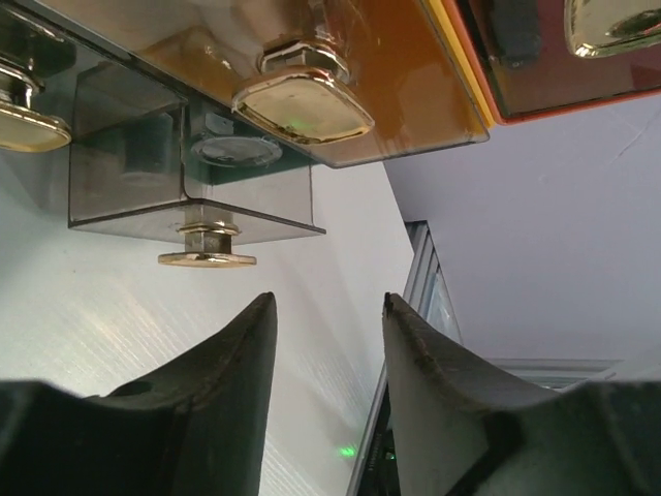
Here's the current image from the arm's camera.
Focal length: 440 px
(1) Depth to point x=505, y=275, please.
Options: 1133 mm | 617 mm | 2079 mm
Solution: 617 mm
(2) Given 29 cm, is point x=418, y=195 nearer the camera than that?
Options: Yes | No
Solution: No
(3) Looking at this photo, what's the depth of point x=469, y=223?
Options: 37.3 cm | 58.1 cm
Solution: 58.1 cm
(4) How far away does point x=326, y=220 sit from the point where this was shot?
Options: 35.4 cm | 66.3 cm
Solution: 35.4 cm
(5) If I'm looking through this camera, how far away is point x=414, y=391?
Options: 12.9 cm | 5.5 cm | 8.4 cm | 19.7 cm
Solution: 8.4 cm
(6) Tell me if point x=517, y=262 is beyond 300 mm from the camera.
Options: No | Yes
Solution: Yes
